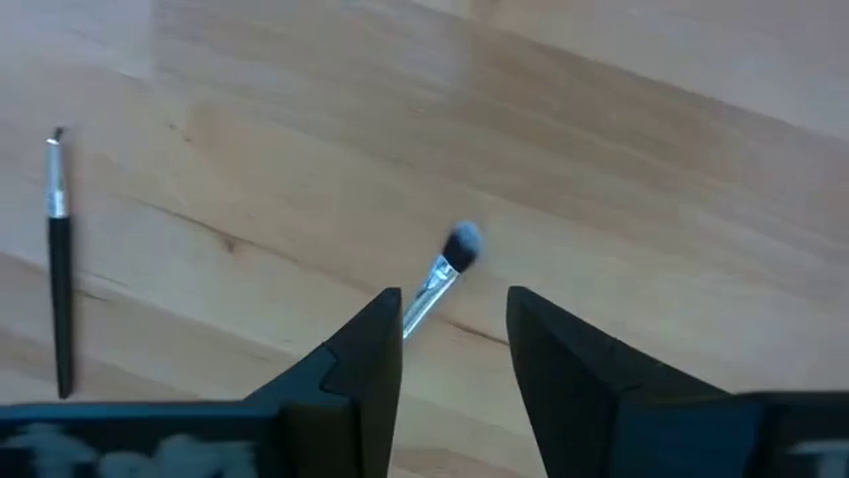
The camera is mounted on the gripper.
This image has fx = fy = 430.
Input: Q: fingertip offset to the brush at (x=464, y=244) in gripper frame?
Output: Right by 0.3 centimetres / up by 0.3 centimetres / forward by 3.5 centimetres.
